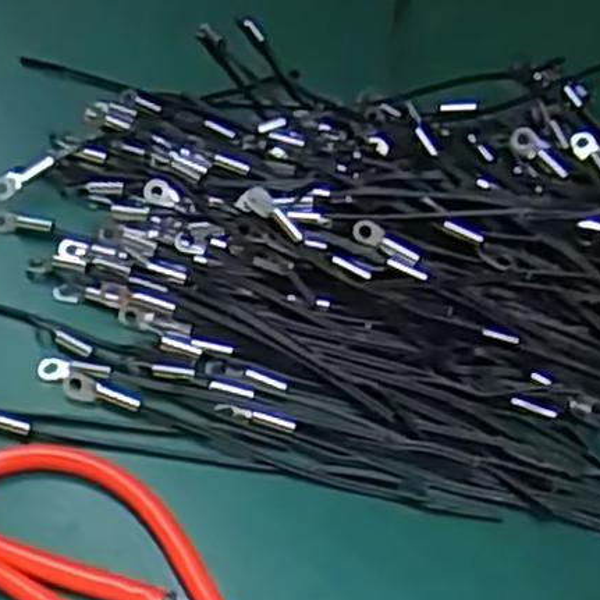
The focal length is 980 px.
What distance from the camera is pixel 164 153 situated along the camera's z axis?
1.090 feet

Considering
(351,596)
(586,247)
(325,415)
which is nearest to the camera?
(351,596)

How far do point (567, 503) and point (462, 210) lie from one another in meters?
0.093

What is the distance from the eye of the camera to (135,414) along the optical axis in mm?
275

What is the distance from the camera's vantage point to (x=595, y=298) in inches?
11.76

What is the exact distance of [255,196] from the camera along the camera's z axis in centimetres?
31.0

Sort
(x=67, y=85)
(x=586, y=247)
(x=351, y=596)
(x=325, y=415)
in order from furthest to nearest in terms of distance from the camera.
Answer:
(x=67, y=85) > (x=586, y=247) > (x=325, y=415) > (x=351, y=596)

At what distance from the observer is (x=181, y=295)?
294mm

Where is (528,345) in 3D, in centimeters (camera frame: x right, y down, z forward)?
(6.4, 1.4, 29.0)

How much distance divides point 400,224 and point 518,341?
0.051 m

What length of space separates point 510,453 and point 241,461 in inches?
2.88

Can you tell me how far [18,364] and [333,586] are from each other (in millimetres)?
113

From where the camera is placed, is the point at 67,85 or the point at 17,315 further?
the point at 67,85

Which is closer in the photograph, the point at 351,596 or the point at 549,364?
the point at 351,596

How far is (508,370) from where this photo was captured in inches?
11.23

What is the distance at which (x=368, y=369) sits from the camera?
11.19 inches

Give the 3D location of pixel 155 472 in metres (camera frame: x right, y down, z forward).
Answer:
(-0.040, 0.048, 0.266)

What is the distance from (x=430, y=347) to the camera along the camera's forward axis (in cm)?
28.7

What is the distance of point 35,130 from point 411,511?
0.619 ft

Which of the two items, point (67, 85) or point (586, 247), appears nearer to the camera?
point (586, 247)

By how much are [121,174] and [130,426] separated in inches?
3.80

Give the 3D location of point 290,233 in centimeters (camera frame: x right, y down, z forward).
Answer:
(-0.3, -2.0, 30.2)

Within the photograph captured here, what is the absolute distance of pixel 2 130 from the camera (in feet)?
1.127
